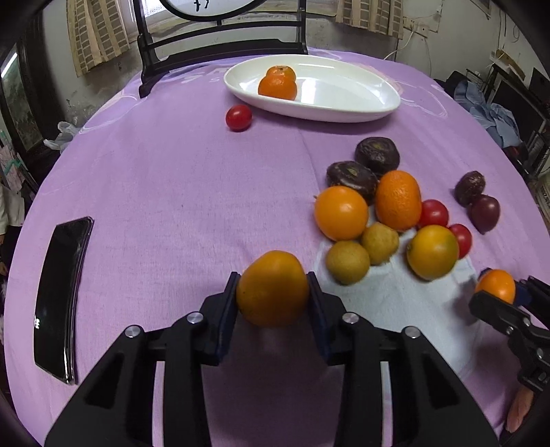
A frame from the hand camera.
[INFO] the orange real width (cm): 3.5
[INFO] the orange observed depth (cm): 9.2
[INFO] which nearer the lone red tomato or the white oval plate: lone red tomato
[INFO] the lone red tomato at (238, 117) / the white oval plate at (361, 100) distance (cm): 19.0
